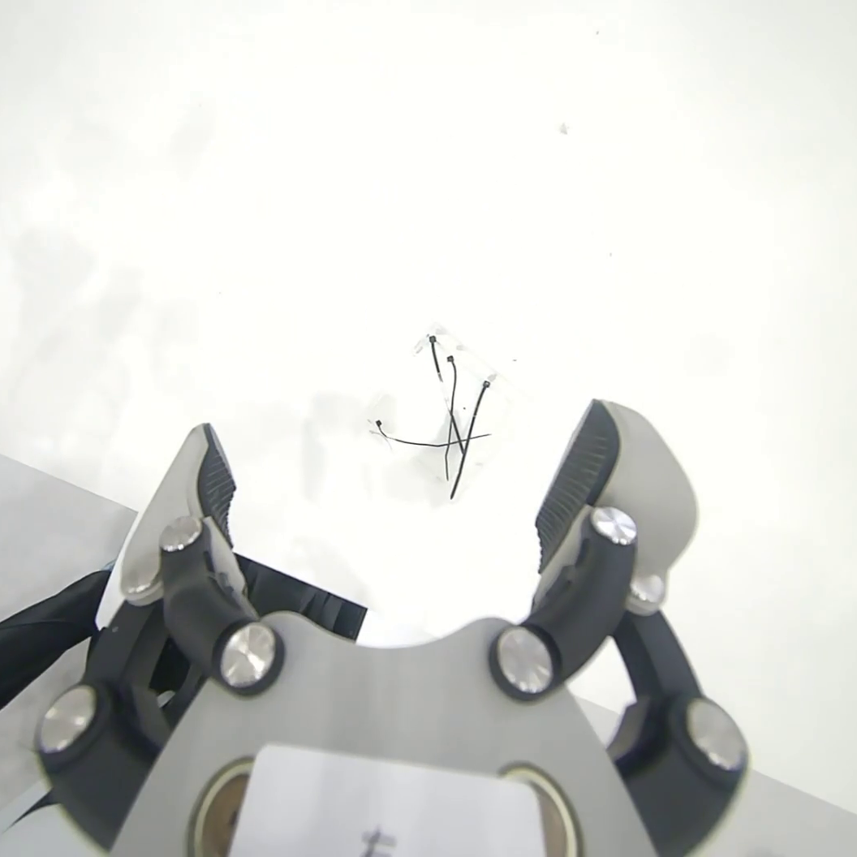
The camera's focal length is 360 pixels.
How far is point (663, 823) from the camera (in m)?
0.051
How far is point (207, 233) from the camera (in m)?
0.298
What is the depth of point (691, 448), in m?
0.281
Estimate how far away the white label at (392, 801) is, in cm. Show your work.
Actual size ≈ 3.4 cm
Opposite edges: (244, 801), (536, 801)
Size in the image = 536 - 244 = 292 px
Depth = focal length * actual size / size in the image = 360 * 3.4 / 292 = 4.2 cm
